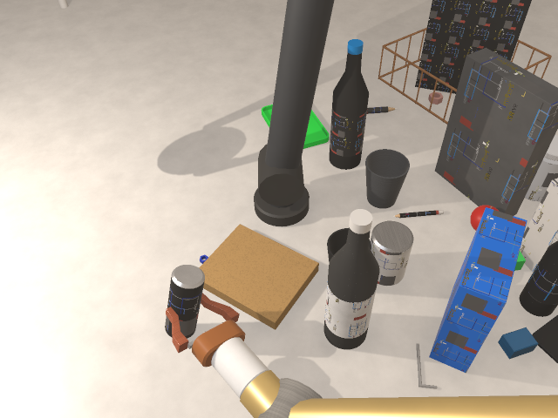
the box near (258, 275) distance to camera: 93.4 centimetres
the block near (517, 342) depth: 82.5 centimetres
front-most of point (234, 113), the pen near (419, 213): The pen near (419, 213)
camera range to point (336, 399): 64.9 centimetres
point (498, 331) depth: 87.1 centimetres
